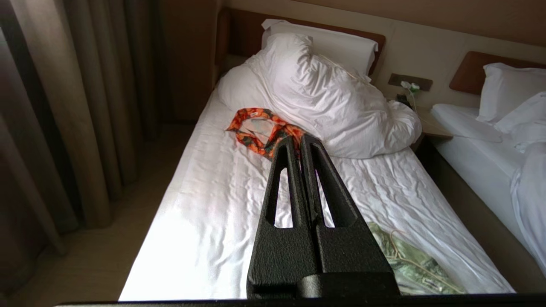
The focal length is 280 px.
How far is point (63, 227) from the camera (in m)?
1.18
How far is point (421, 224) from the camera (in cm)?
103.5
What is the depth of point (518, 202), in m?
1.40
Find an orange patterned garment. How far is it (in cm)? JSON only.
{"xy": [260, 129], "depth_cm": 130.4}
